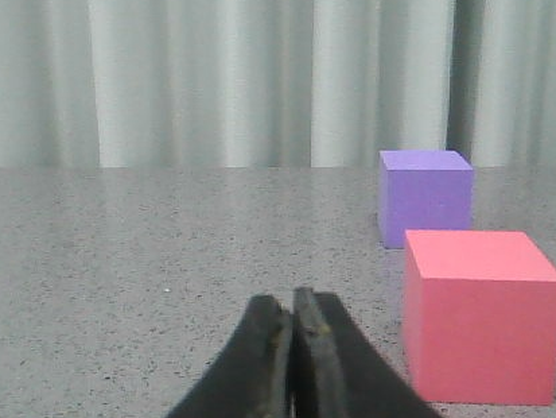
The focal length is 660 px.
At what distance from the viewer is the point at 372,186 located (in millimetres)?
642

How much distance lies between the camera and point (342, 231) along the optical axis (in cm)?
51.9

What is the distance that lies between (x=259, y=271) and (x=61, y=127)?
0.401 metres

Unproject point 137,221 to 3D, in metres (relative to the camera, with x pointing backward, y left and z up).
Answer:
(-0.548, 0.115, -0.010)

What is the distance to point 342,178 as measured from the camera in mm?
671

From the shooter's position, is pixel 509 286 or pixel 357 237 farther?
pixel 357 237

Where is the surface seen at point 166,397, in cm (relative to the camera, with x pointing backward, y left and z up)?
(-30.7, 5.1, -8.6)

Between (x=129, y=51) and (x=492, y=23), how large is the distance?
0.378m

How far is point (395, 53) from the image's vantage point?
2.287 ft

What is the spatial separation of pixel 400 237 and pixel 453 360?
0.629 feet

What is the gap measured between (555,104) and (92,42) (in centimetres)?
50.4

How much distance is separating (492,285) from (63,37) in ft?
1.895

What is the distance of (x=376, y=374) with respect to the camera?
0.089 m

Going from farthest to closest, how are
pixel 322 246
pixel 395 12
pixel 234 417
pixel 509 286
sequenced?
1. pixel 395 12
2. pixel 322 246
3. pixel 509 286
4. pixel 234 417

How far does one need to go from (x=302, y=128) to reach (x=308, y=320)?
0.633 meters

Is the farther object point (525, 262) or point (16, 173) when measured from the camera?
point (16, 173)

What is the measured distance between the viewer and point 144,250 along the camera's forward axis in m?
0.484

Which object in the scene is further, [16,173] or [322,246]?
[16,173]

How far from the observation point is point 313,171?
696 millimetres

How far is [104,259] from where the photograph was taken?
1.536ft

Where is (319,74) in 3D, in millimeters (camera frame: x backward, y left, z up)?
(-693, -44, 142)

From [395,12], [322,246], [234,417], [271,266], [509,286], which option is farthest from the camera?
[395,12]

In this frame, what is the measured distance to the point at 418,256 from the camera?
0.305 m
